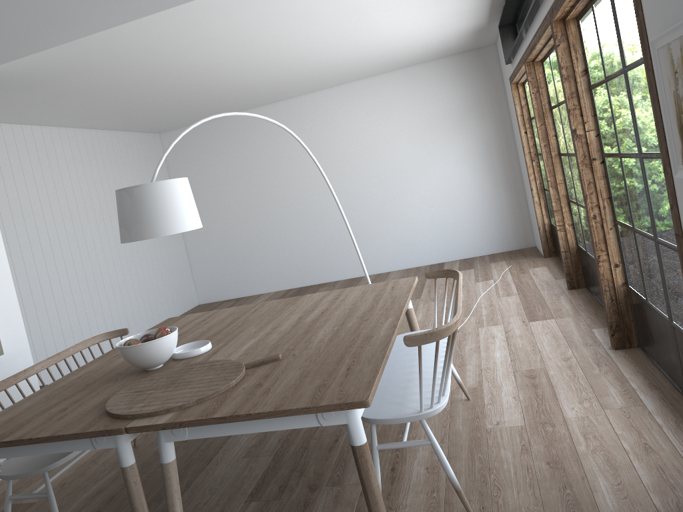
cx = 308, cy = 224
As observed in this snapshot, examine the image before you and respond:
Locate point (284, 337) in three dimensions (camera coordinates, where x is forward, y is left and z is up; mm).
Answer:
(3035, 117, -580)

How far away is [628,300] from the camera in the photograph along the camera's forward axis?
150 inches

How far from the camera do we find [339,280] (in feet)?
29.4

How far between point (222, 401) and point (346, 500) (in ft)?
3.16

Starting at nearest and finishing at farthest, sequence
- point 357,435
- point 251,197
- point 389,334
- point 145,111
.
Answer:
point 357,435, point 389,334, point 145,111, point 251,197

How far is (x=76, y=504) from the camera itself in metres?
3.35

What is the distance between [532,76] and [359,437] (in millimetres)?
4432

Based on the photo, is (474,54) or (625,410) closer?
(625,410)

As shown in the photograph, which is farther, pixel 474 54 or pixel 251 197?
pixel 251 197

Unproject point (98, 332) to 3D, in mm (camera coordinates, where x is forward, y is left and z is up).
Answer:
(7094, 2513, -1299)

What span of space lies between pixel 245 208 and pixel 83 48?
16.5 feet

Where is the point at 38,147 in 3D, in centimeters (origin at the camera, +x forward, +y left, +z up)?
(671, 307, 87)

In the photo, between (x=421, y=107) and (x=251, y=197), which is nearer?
(x=421, y=107)

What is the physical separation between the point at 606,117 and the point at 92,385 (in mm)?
3214

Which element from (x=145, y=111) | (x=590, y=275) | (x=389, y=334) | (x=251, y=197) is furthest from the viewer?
(x=251, y=197)

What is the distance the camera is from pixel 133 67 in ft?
17.1

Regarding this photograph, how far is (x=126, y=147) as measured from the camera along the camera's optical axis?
8.46 metres

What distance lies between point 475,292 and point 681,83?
470 cm

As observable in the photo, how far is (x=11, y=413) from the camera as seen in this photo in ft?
8.94

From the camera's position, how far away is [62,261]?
6.73 metres

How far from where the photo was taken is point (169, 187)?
10.2ft

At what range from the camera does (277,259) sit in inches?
362

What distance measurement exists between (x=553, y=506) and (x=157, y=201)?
2.29 metres
